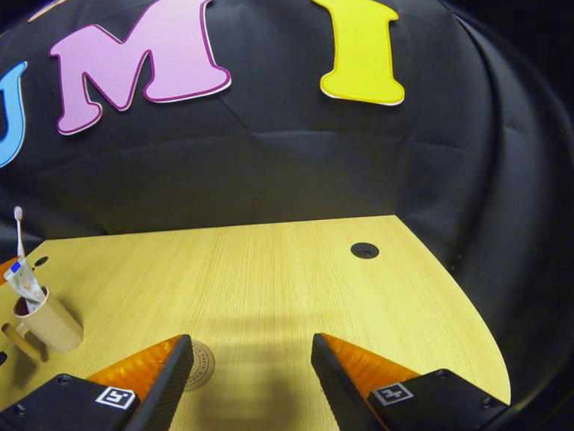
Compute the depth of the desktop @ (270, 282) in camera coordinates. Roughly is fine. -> Around 36 centimetres.
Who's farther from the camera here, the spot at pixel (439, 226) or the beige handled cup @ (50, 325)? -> It would be the spot at pixel (439, 226).
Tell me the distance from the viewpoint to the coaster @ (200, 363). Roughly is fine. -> Approximately 22 centimetres.
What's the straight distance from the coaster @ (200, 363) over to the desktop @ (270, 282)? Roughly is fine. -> Somewhere around 18 centimetres.
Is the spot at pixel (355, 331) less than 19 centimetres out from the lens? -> No
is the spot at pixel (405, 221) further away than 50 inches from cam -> No
